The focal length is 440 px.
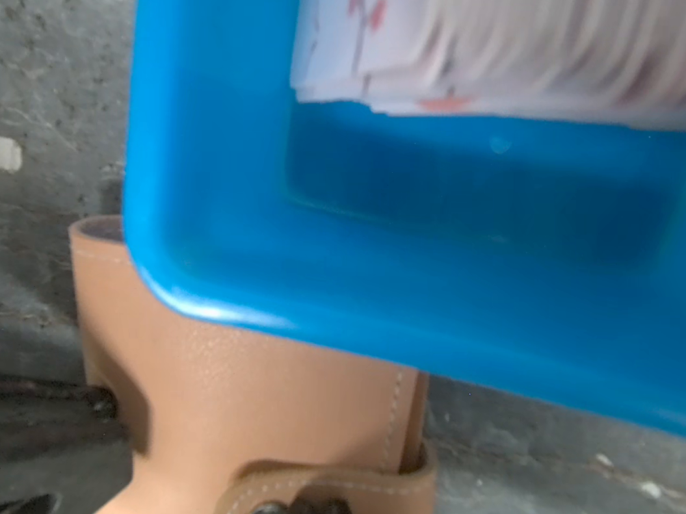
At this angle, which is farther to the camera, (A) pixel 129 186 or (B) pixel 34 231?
(B) pixel 34 231

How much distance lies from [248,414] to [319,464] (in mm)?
17

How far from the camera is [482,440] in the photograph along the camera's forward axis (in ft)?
0.321

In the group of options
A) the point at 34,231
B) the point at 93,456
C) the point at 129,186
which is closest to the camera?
the point at 129,186

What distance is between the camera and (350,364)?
82 millimetres

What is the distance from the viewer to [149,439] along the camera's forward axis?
3.56 inches

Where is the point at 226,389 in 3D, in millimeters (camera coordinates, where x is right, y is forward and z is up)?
(-23, 85, -25)

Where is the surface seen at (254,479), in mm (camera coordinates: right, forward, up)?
(-18, 87, -42)

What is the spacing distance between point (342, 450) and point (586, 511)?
0.193ft

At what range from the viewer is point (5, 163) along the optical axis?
99 millimetres

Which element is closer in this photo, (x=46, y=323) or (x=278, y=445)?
(x=278, y=445)

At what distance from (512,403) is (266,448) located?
0.053 m

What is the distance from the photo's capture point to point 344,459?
0.283 ft

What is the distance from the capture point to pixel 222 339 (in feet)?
0.272

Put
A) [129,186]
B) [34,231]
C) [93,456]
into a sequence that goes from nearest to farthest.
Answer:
[129,186] < [93,456] < [34,231]

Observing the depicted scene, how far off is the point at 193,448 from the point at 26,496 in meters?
0.029

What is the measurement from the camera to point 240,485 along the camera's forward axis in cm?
8.8

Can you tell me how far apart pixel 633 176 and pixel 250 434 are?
85 millimetres

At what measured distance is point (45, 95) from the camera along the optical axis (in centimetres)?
9.4

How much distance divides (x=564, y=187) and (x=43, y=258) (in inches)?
4.56

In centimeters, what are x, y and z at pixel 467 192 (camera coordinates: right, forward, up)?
(2.3, 8.5, 1.1)

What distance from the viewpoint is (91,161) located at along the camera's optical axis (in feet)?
0.314
